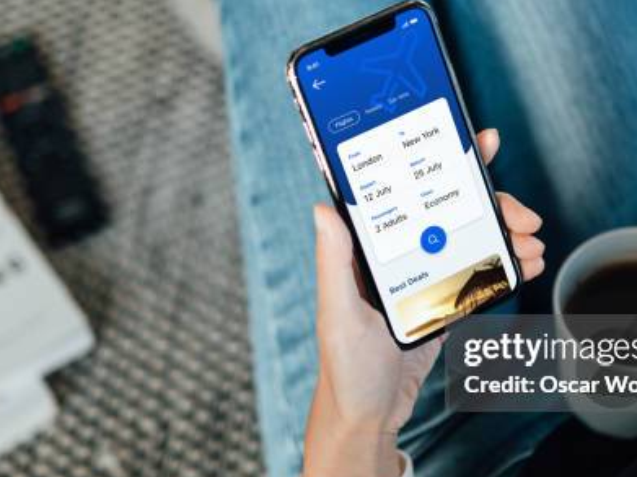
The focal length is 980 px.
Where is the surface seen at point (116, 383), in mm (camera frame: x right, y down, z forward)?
(-193, 139, 944)

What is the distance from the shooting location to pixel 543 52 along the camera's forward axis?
637mm

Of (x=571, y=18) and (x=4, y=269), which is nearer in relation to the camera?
(x=571, y=18)

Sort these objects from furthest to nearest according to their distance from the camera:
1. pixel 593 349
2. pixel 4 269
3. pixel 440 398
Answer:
1. pixel 4 269
2. pixel 440 398
3. pixel 593 349

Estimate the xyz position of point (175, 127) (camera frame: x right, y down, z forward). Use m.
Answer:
(-0.15, -0.12, 1.03)

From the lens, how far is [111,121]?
1.03 m

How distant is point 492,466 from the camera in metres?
0.63

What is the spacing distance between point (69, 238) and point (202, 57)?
0.78 ft

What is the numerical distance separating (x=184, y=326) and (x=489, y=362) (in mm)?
421

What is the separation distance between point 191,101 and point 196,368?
0.94 feet

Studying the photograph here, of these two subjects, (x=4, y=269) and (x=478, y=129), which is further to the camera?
(x=4, y=269)

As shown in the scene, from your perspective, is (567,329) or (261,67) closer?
(567,329)

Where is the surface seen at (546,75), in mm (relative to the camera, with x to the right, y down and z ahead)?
(149, -106, 635)

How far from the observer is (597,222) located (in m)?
0.63

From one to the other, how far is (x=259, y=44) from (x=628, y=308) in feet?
1.02

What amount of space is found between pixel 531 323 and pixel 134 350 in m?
0.46

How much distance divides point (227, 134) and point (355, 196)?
0.56 metres

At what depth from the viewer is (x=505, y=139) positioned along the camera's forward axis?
65cm

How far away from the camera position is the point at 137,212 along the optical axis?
100 centimetres

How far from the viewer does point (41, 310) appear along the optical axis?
924 mm

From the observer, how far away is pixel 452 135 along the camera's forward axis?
484 mm

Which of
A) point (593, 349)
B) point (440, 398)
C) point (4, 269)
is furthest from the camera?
point (4, 269)

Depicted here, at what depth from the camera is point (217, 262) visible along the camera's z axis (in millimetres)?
980
